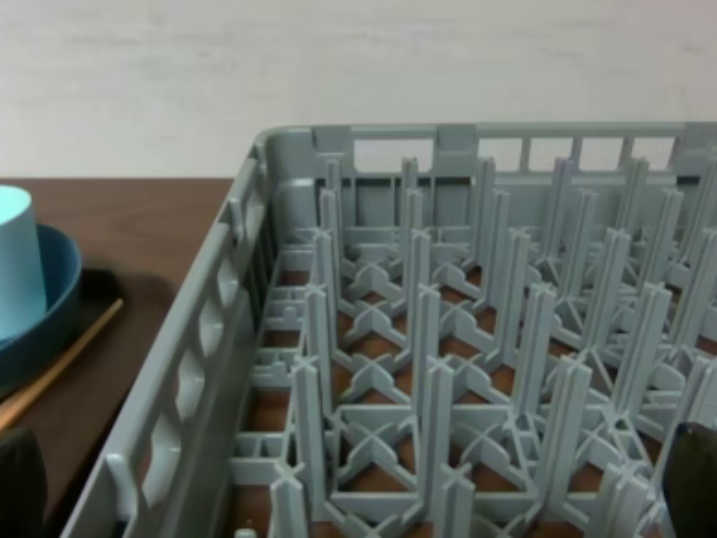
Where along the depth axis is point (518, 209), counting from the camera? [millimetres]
474mm
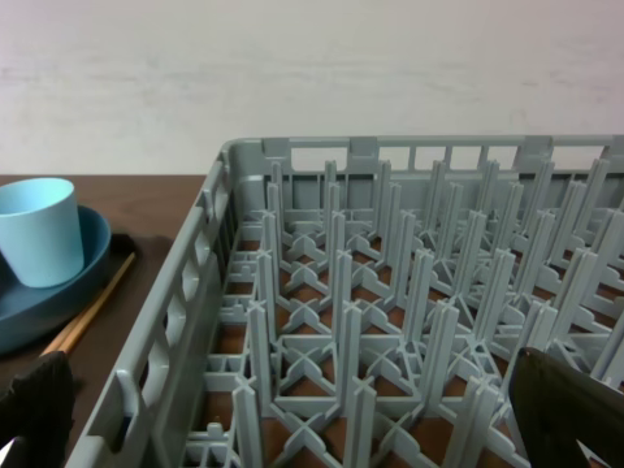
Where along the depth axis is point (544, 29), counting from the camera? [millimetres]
515mm
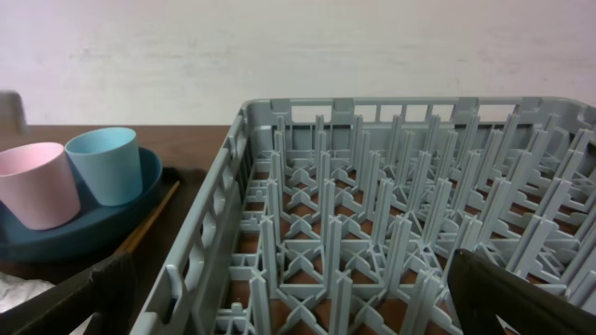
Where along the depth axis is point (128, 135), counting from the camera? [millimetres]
375mm
